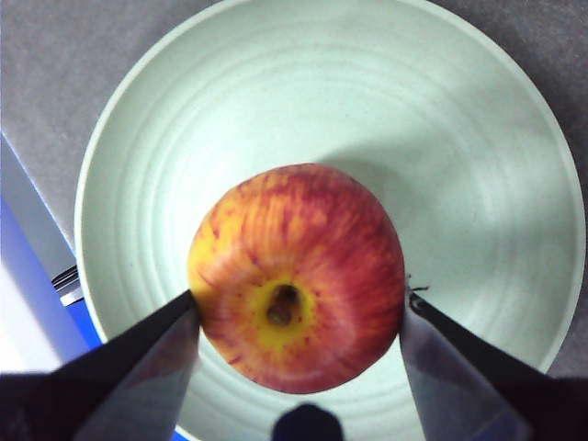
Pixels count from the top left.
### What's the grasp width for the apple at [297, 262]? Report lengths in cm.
5.9

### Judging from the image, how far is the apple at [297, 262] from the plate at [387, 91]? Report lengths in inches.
3.7

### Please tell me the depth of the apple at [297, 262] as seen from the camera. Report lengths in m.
0.108

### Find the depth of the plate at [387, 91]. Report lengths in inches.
6.6

